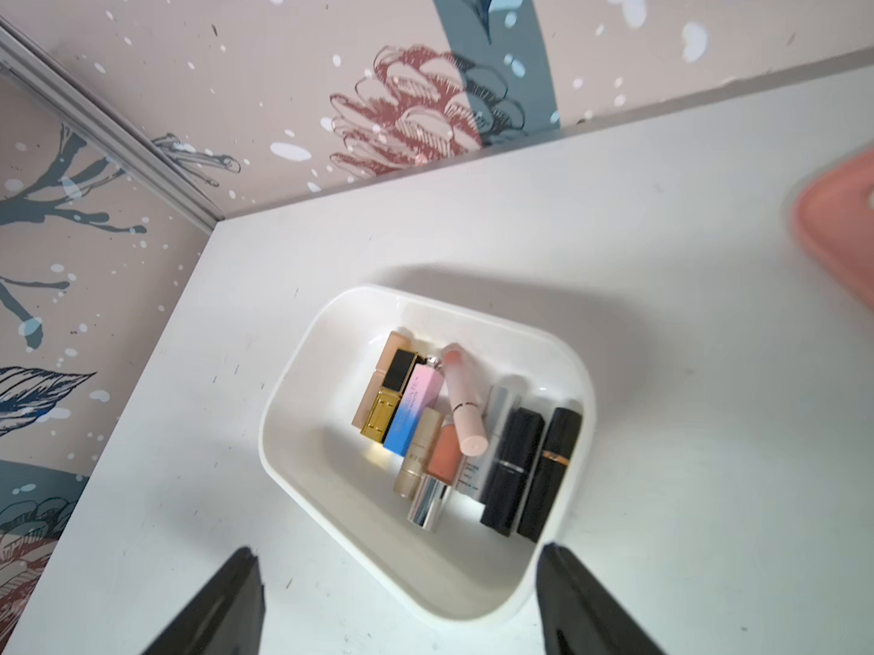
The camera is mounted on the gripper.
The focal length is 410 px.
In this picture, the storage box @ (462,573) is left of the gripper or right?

right

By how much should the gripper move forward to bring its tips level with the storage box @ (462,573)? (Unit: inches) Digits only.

4.5

